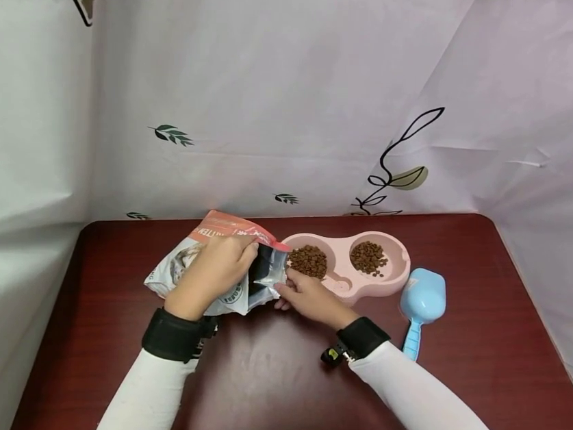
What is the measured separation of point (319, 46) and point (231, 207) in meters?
0.426

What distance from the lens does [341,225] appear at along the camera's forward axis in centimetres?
80.3

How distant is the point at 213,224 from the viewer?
0.618 metres

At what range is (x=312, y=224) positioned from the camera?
84.6 cm

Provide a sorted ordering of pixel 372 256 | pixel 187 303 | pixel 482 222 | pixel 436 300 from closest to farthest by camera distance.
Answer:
pixel 187 303, pixel 436 300, pixel 372 256, pixel 482 222

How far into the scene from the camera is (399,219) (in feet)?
2.614

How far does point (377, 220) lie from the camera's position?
2.614 ft

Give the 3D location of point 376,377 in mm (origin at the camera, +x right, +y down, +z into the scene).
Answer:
(126, 253, 438)

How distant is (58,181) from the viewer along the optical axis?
450mm

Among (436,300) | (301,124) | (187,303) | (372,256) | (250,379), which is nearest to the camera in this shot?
(187,303)

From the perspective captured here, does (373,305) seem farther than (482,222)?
No

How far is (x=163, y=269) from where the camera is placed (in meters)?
0.576

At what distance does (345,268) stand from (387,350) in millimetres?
228

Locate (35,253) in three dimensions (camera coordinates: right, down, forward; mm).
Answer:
(-403, 69, 500)

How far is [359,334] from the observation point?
458 mm

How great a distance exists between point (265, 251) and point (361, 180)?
0.249m

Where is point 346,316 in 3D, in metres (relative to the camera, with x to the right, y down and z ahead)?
(0.092, 0.174, 0.483)

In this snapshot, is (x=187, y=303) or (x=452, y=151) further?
(x=452, y=151)

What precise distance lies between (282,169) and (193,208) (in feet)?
0.819

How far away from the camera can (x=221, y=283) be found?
402 mm

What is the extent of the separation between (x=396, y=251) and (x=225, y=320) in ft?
1.289

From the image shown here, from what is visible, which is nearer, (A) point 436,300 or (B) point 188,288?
(B) point 188,288

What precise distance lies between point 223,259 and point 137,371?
171 millimetres
